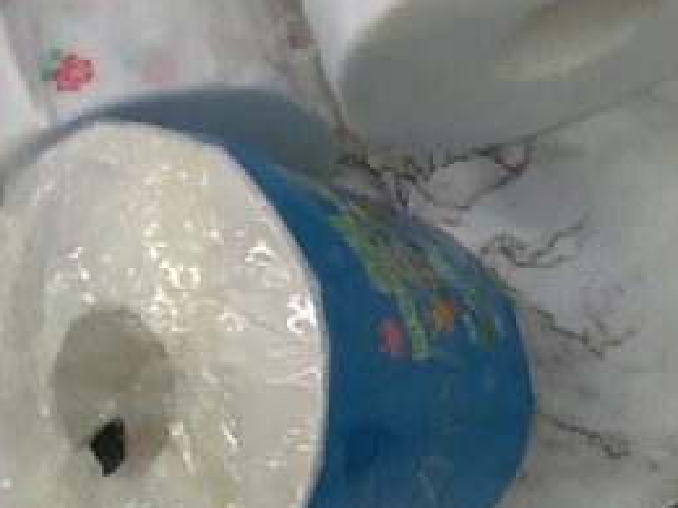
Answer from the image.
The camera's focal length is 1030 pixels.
### distance from camera to the surface at column 538, row 373? [cm]
roughly 27.5 cm

### Is the surface at column 76, row 42 more in the foreground than the surface at column 426, row 11?
no

### From the camera, how far is the surface at column 103, row 32? [cm]
roughly 24.6 cm

### Compare the surface at column 212, row 40 with the surface at column 384, row 493: which one is closer to the camera?
the surface at column 384, row 493

### what is distance of the surface at column 569, row 139 to the camera
[cm]
roughly 27.7 cm

